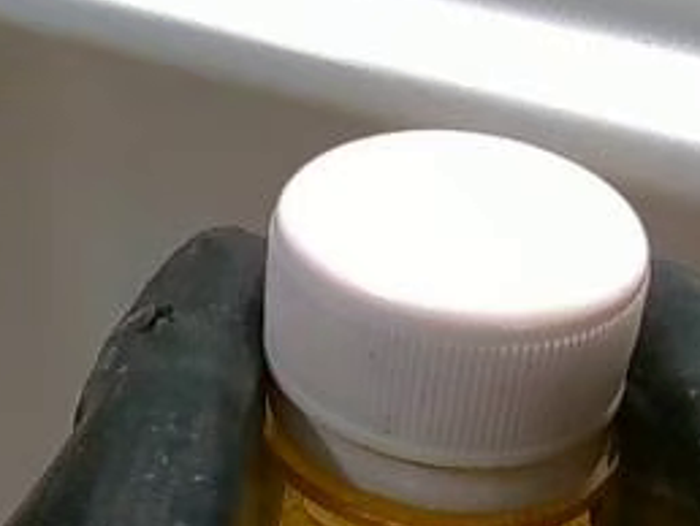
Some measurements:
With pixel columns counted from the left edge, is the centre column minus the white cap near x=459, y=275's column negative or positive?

negative

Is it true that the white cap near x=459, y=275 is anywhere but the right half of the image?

no

